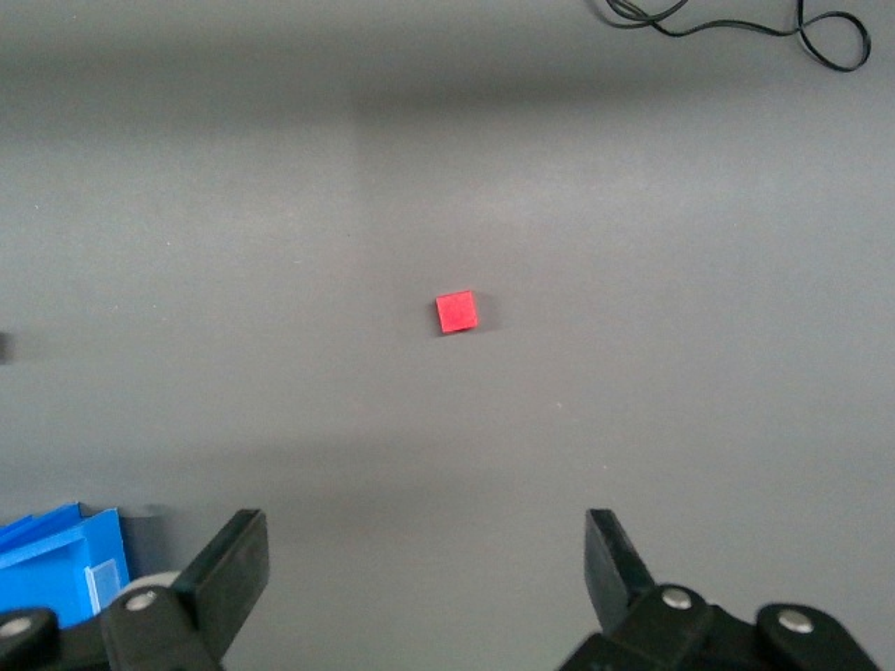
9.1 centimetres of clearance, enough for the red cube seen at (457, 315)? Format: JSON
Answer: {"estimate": true}
